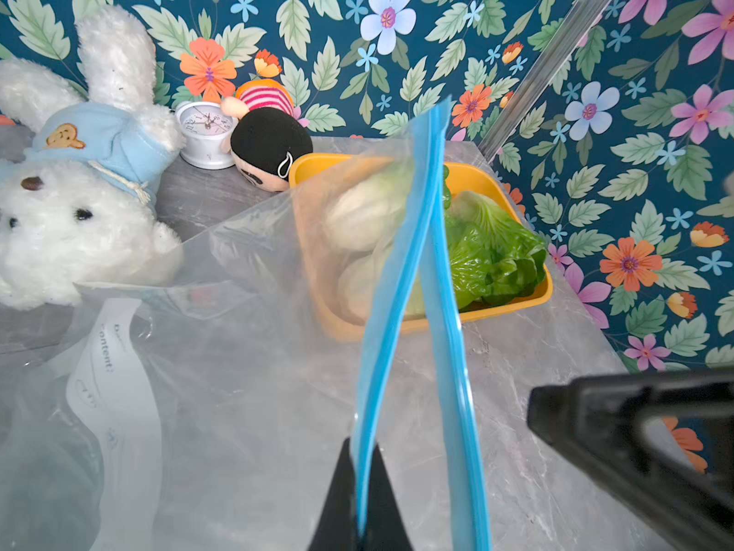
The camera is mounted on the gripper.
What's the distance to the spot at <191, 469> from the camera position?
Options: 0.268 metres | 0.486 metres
0.268 metres
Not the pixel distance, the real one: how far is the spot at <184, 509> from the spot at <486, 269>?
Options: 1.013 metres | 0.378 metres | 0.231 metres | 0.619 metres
0.378 metres
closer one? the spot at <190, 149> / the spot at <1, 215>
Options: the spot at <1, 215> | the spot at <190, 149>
the spot at <1, 215>
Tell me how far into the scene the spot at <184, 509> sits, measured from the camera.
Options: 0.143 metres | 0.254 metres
0.254 metres
